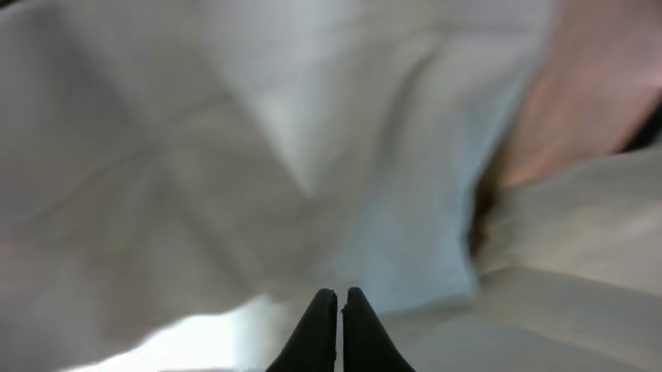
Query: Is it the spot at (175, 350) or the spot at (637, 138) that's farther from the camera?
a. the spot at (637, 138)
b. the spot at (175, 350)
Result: a
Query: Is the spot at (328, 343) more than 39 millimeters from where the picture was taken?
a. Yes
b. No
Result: a
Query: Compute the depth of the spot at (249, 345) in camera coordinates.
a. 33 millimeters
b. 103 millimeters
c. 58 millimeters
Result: b
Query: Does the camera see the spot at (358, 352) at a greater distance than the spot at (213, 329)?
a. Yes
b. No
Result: b
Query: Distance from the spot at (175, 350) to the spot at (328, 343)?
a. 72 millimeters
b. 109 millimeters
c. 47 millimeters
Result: c
